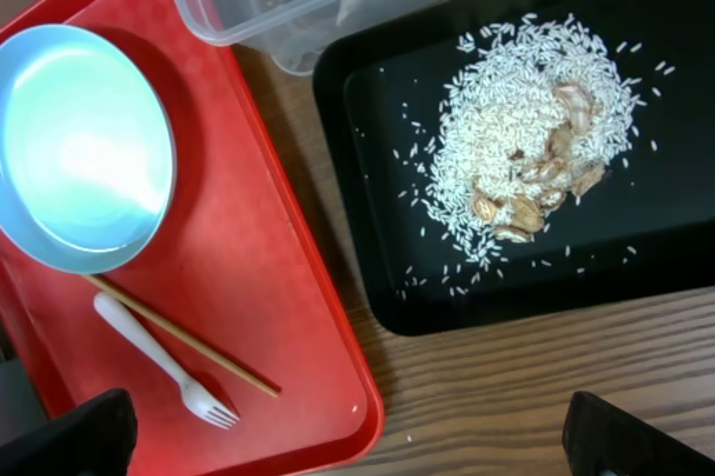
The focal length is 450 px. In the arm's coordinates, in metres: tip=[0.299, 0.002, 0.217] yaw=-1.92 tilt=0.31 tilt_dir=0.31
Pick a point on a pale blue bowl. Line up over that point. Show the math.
Pale blue bowl: pixel (69, 135)
Going straight down, the gripper lands at: (413, 240)
Error right in the image ≈ -0.271 m
Error up in the image ≈ 0.074 m
Image right, in the arm's axes = (cos(yaw), sin(yaw)) = (cos(-1.92), sin(-1.92)) = (-0.342, -0.940)
Image up, in the arm's axes = (-sin(yaw), cos(yaw)) = (0.940, -0.342)
Move = error right × image right + error up × image up = -0.271 × (-0.342, -0.940) + 0.074 × (0.940, -0.342) = (0.162, 0.229) m
New position = tip + move = (0.299, 0.002) + (0.162, 0.229) = (0.461, 0.231) m
Length of the move = √(0.162² + 0.229²) = 0.281 m
Lined up before moving (within 0.02 m)? 0.281 ≥ 0.02, so no
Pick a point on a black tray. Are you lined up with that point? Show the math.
Black tray: pixel (694, 207)
Going straight down, the gripper lands at: (413, 240)
Error right in the image ≈ 0.168 m
Error up in the image ≈ 0.027 m
Image right, in the arm's axes = (cos(yaw), sin(yaw)) = (cos(-1.92), sin(-1.92)) = (-0.342, -0.940)
Image up, in the arm's axes = (-sin(yaw), cos(yaw)) = (0.940, -0.342)
Move = error right × image right + error up × image up = 0.168 × (-0.342, -0.940) + 0.027 × (0.940, -0.342) = (-0.032, -0.167) m
New position = tip + move = (0.299, 0.002) + (-0.032, -0.167) = (0.267, -0.165) m
Length of the move = √((-0.032)² + (-0.167)²) = 0.170 m
Lined up (within 0.02 m)? 0.170 ≥ 0.02, so no
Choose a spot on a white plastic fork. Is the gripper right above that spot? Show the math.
White plastic fork: pixel (198, 399)
Going straight down, the gripper lands at: (413, 240)
Error right in the image ≈ -0.171 m
Error up in the image ≈ -0.138 m
Image right, in the arm's axes = (cos(yaw), sin(yaw)) = (cos(-1.92), sin(-1.92)) = (-0.342, -0.940)
Image up, in the arm's axes = (-sin(yaw), cos(yaw)) = (0.940, -0.342)
Move = error right × image right + error up × image up = -0.171 × (-0.342, -0.940) + (-0.138) × (0.940, -0.342) = (-0.071, 0.208) m
New position = tip + move = (0.299, 0.002) + (-0.071, 0.208) = (0.228, 0.210) m
Length of the move = √((-0.071)² + 0.208²) = 0.220 m
Lined up (within 0.02 m)? 0.220 ≥ 0.02, so no
